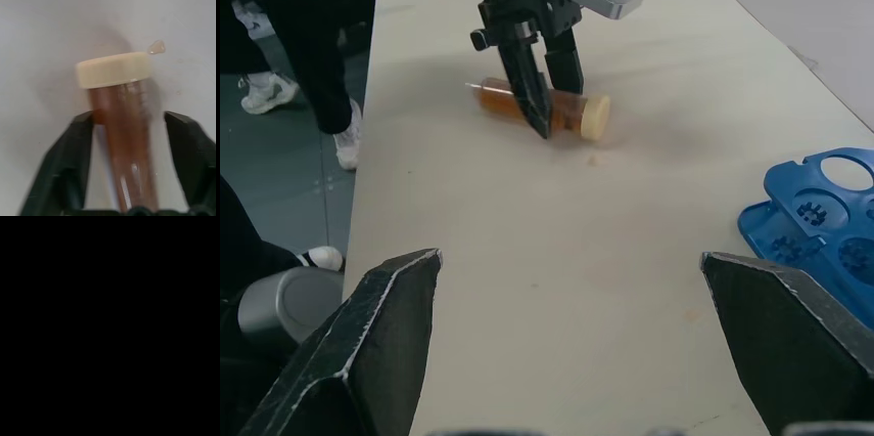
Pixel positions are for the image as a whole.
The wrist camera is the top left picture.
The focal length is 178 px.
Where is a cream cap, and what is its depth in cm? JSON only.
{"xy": [113, 69], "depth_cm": 8.1}
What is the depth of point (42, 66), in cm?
9.8
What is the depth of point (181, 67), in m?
0.106
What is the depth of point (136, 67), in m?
0.084
